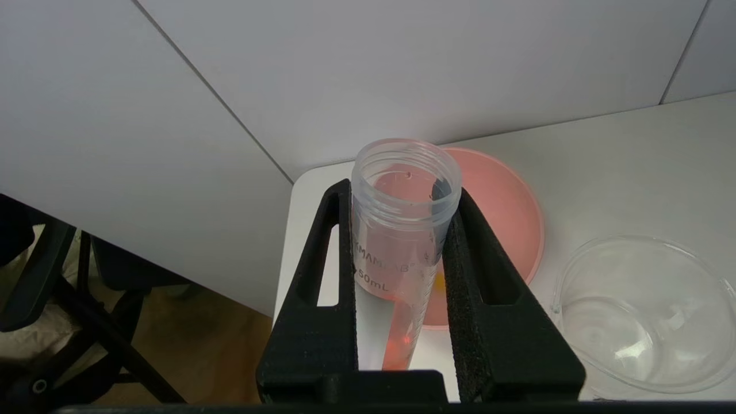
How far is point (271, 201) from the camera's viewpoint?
51.9 cm

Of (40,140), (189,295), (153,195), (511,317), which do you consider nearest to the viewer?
(511,317)

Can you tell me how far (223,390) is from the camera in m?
1.165

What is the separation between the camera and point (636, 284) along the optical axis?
0.260 metres

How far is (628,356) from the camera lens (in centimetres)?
26.8

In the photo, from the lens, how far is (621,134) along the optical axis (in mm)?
354

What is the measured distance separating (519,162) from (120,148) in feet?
1.420

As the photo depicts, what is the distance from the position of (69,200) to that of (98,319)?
26.2cm

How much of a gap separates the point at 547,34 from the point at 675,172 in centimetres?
17.0

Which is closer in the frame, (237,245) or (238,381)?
(237,245)

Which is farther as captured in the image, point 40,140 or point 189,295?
point 189,295

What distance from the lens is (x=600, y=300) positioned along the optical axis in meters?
0.286

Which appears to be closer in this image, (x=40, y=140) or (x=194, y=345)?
(x=40, y=140)

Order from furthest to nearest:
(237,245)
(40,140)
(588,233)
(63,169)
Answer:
(237,245) → (63,169) → (40,140) → (588,233)

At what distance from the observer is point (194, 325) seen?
131.9 centimetres

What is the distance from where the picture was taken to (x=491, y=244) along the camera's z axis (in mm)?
96

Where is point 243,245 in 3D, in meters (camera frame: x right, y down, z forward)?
(-0.210, 0.071, 0.646)

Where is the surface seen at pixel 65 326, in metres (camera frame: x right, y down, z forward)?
(-0.531, 0.218, 0.654)

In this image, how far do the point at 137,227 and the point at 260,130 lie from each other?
34.2 cm

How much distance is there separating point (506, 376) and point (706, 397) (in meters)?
0.293

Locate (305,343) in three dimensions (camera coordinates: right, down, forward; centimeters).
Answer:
(-1.1, 2.7, 7.2)

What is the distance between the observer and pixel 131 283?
0.725m

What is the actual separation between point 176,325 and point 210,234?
940 millimetres
